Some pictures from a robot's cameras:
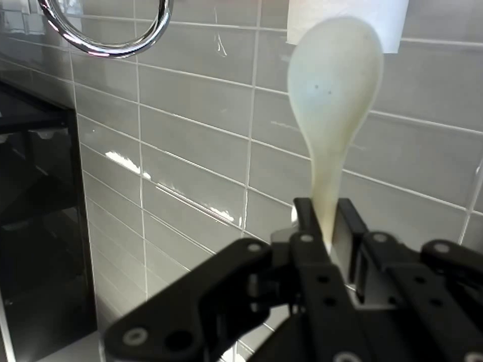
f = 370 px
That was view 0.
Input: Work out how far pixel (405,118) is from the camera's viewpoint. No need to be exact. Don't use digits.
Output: Five hundred fourteen millimetres
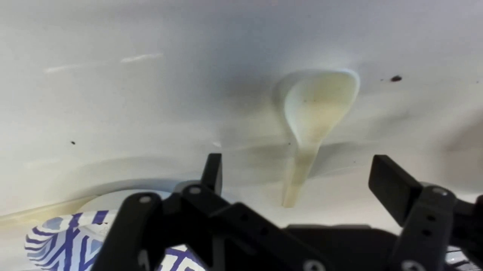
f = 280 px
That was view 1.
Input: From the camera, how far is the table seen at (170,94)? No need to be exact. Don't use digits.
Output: One hundred forty-two millimetres
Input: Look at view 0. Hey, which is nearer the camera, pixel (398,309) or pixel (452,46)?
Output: Pixel (398,309)
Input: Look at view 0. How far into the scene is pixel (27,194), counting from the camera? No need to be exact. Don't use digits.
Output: One thousand four hundred forty-nine millimetres
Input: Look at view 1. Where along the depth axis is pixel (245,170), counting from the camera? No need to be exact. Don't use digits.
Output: One hundred ninety-seven millimetres
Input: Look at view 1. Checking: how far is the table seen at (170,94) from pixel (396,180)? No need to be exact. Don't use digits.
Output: One hundred nineteen millimetres
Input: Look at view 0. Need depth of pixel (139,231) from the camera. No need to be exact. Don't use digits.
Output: One thousand two hundred twelve millimetres
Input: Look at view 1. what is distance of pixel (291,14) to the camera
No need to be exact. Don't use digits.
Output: One hundred fourteen millimetres
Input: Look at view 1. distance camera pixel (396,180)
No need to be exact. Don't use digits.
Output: One hundred thirty-three millimetres
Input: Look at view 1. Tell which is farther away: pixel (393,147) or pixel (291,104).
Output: Pixel (393,147)
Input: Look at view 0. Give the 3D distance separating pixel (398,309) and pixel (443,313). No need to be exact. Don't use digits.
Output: Twelve millimetres
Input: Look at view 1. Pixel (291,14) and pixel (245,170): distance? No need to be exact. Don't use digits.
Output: One hundred thirteen millimetres
